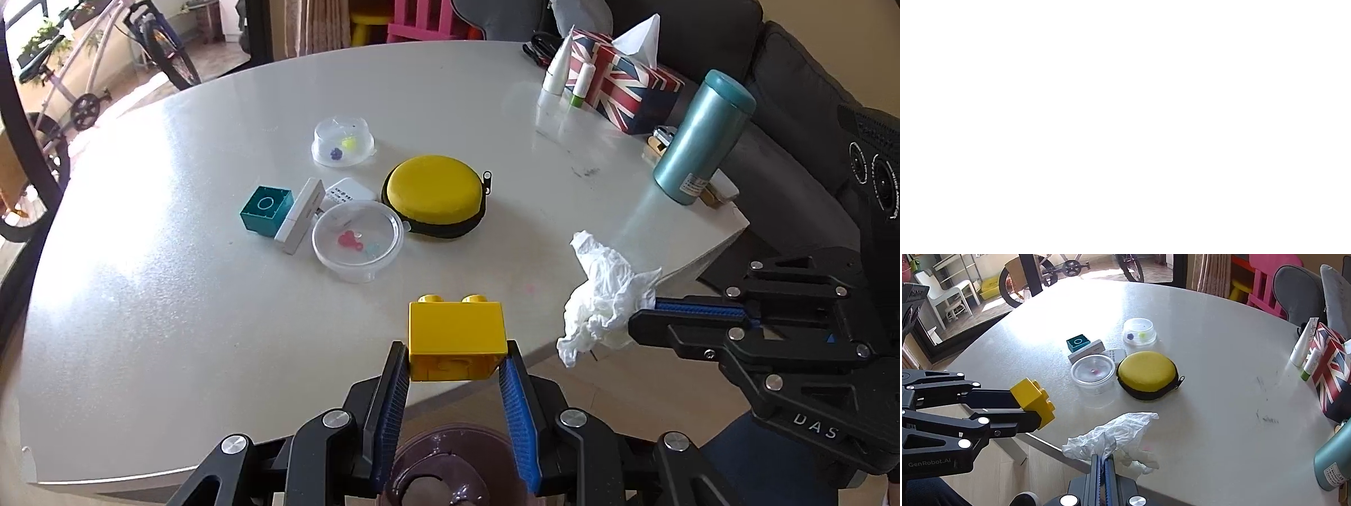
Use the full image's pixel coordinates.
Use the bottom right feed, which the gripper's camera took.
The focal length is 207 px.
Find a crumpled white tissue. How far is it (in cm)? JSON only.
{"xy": [1117, 436], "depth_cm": 13.0}
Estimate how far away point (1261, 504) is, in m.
0.151
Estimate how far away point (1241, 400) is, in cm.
23.4
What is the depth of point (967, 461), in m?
0.093
